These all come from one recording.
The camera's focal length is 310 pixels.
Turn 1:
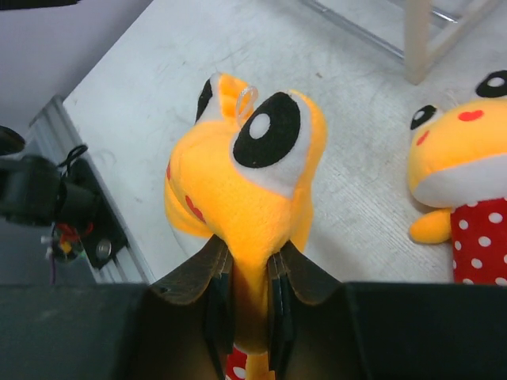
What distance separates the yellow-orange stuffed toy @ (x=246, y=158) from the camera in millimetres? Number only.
111

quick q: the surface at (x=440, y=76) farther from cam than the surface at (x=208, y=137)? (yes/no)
Yes

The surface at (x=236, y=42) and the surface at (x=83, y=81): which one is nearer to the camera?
surface at (x=236, y=42)

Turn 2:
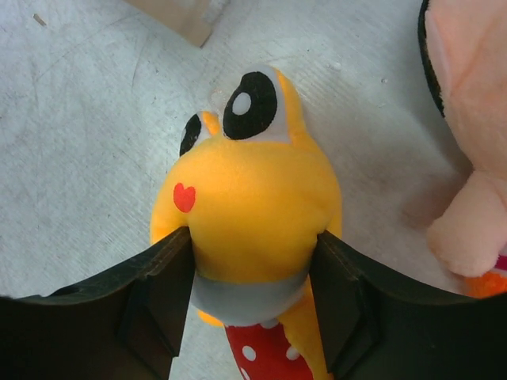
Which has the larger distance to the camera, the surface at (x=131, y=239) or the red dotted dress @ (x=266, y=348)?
surface at (x=131, y=239)

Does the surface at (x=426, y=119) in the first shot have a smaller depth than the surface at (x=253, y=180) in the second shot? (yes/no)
No

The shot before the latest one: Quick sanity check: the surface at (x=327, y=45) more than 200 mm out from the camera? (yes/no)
Yes

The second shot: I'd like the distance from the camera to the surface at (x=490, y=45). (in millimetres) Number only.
98

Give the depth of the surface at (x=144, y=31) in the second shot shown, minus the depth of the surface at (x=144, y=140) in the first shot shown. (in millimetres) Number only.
-308

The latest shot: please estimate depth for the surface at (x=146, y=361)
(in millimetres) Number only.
84

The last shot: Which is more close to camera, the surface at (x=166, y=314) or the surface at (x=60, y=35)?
surface at (x=166, y=314)

